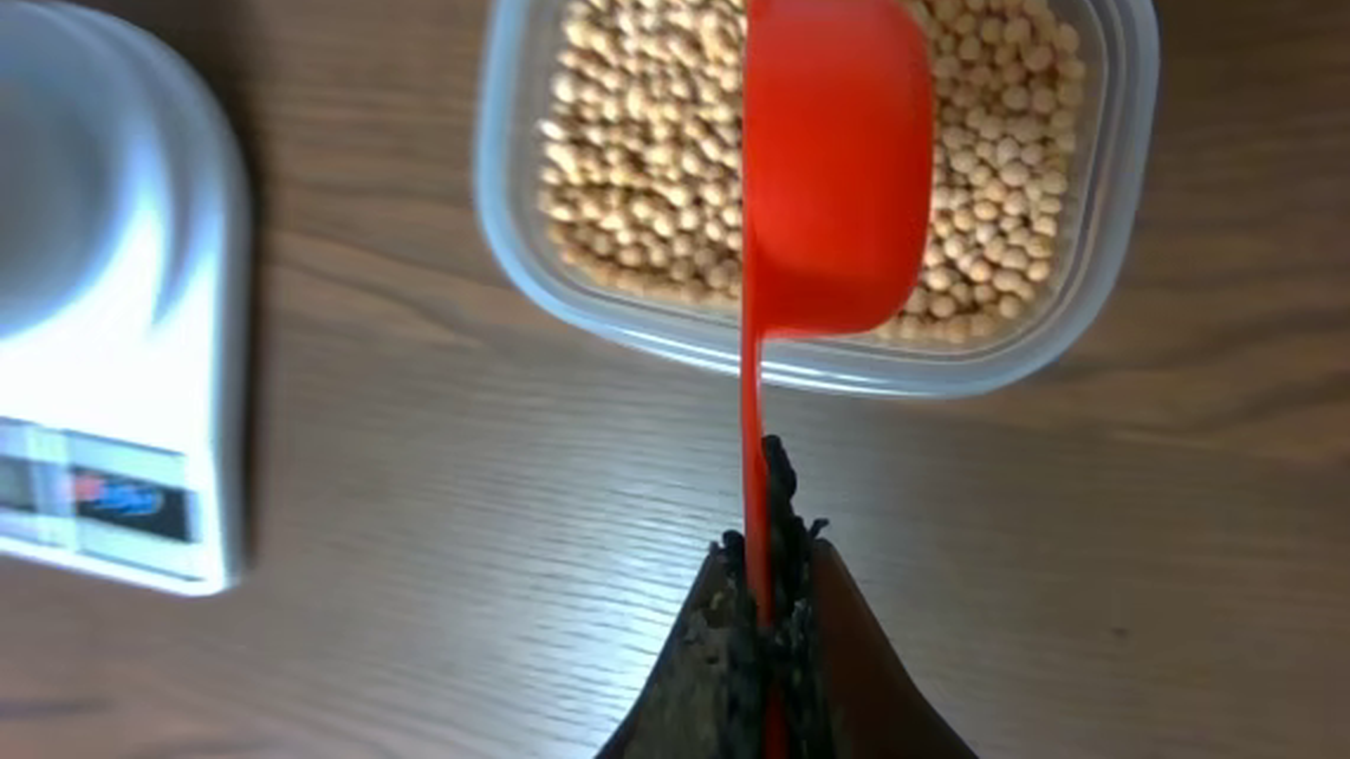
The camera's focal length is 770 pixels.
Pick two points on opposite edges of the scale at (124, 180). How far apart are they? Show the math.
Physical span: about 21.7 cm
Edges: (125, 24), (125, 580)
Apparent span = 580 - 24 = 556 px
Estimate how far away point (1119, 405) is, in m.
0.240
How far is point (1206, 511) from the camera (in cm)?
23.7
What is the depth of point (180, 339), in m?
0.281
